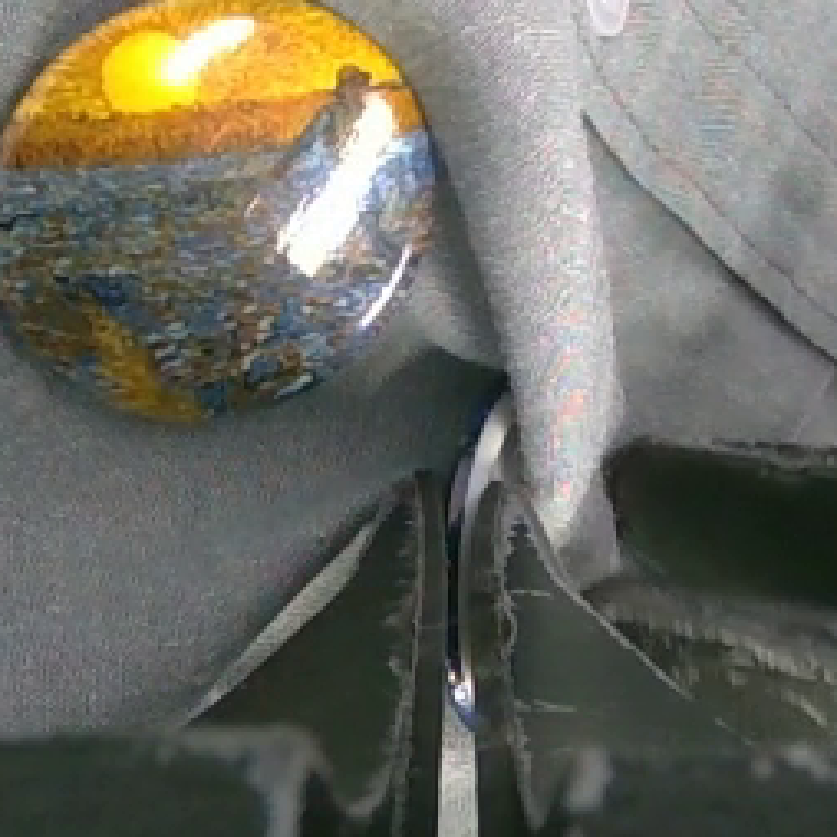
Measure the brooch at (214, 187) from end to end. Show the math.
True size: about 3.9 cm
Edge pixels: (74, 383), (338, 16)
Apparent size = sqrt((338 - 74)^2 + (383 - 16)^2) = 452 px
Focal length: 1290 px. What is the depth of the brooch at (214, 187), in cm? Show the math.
Distance from the camera = focal length * true size / apparent size = 1290 * 3.9 / 452 = 11.1 cm
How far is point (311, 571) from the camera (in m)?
0.138
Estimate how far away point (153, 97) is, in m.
0.106
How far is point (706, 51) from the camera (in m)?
0.162
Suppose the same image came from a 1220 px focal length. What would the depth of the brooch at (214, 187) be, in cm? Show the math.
Distance from the camera = focal length * true size / apparent size = 1220 * 3.9 / 452 = 10.5 cm
